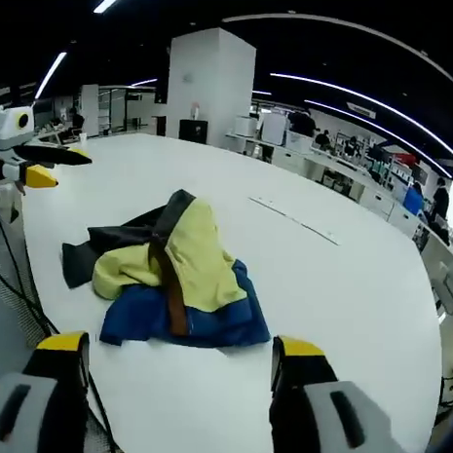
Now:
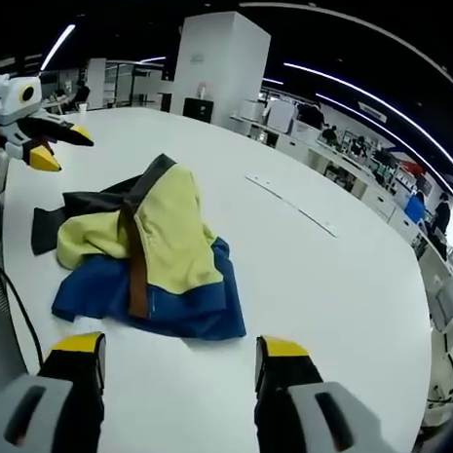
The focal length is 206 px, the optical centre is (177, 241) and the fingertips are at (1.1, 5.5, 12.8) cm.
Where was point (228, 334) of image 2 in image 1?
[255, 341]
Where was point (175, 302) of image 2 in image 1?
[209, 319]
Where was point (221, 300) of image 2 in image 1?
[247, 313]
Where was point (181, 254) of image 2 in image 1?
[208, 278]
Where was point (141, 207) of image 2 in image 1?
[170, 239]
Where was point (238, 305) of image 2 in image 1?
[261, 316]
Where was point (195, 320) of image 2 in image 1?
[227, 332]
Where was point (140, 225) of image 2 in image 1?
[172, 256]
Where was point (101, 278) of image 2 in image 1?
[142, 304]
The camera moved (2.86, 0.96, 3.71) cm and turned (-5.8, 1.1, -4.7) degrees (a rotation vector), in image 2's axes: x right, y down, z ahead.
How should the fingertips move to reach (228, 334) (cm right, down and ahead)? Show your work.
In image 1: (255, 341)
Lens distortion: too large to triangulate
Depth ≈ 17.8 cm
Right of the camera ≈ 4.9 cm
Down from the camera ≈ 8.9 cm
From the fingertips = (right, down, depth) - fingertips = (4.9, 8.9, 17.8) - (1.1, 5.5, 12.8) = (3.8, 3.4, 5.0) cm
Would closing now pinch that exact spot? no
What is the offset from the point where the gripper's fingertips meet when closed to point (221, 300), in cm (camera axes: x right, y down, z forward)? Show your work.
In image 1: (247, 313)
Lens distortion: too large to triangulate
Depth ≈ 19.3 cm
Right of the camera ≈ 4.3 cm
Down from the camera ≈ 5.8 cm
From the fingertips = (right, down, depth) - fingertips = (4.3, 5.8, 19.3) - (1.1, 5.5, 12.8) = (3.2, 0.3, 6.5) cm
Would closing now pinch that exact spot? no
